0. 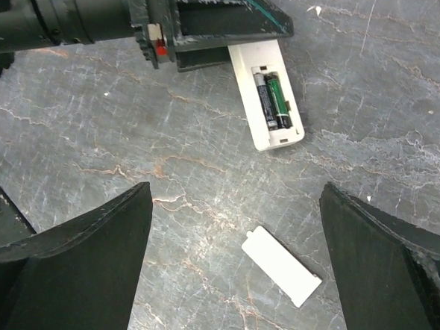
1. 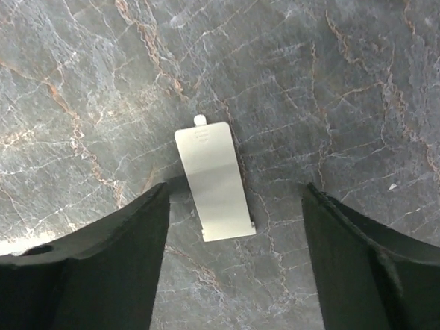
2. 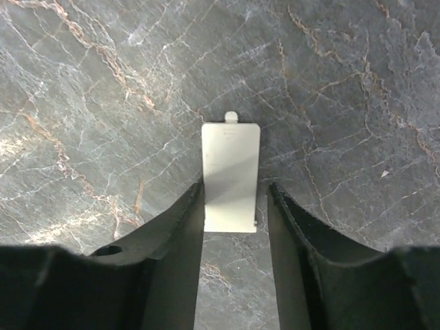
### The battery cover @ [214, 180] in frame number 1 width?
2.4 cm

